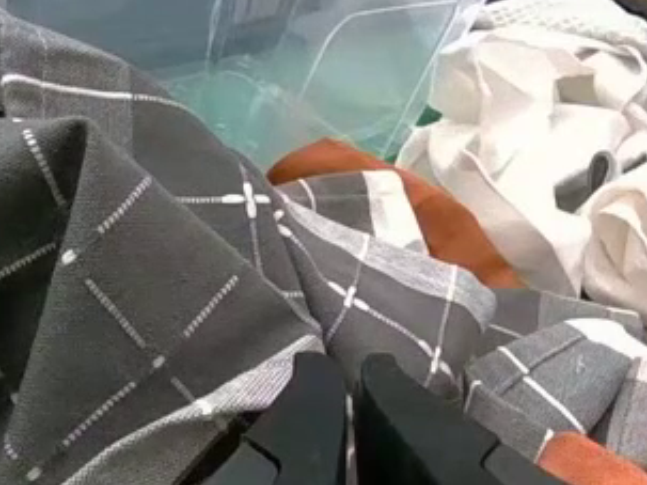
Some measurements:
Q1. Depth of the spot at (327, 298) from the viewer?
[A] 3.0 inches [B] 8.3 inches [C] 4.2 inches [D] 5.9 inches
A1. [B] 8.3 inches

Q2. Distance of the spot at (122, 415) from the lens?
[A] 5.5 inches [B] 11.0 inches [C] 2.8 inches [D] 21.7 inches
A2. [A] 5.5 inches

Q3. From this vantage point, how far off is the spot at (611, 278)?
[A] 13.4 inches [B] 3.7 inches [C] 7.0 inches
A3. [A] 13.4 inches

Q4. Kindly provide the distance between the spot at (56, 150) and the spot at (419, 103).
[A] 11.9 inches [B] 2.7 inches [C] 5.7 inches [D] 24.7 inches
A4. [A] 11.9 inches

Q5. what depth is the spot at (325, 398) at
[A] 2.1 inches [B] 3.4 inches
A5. [B] 3.4 inches

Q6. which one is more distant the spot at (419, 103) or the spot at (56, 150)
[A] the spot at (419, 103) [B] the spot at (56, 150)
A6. [A] the spot at (419, 103)

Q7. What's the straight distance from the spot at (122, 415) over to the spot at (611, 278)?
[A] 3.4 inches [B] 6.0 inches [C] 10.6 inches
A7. [C] 10.6 inches

